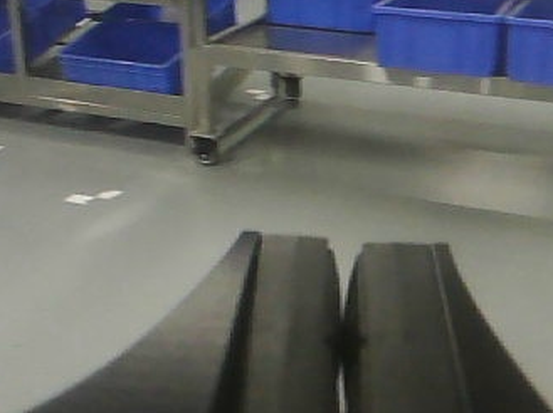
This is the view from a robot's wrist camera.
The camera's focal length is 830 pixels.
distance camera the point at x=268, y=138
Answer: 2.82 meters
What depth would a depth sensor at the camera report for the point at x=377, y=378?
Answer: 0.09 meters
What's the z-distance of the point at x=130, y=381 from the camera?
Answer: 0.08 meters
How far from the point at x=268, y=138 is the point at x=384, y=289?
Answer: 2.73 meters
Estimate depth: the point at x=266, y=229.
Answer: 2.24 meters
